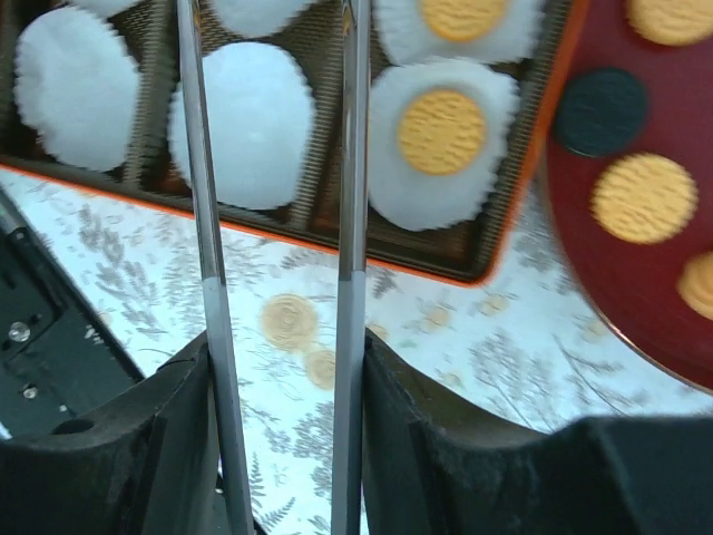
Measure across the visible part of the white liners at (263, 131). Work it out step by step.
Actual size ≈ 10.0 cm
Edges: (253, 43), (272, 209)
Size in pixels = √((272 − 253)² + (209 − 43)²) = 167 px
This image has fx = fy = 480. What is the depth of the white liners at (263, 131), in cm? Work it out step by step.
Depth = focal length × actual size / size in pixels = 480 × 10.0 / 167 = 28.7 cm
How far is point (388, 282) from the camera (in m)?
0.312
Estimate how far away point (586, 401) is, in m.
0.299
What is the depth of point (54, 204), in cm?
35.0
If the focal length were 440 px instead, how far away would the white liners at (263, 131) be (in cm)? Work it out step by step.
Depth = focal length × actual size / size in pixels = 440 × 10.0 / 167 = 26.3 cm
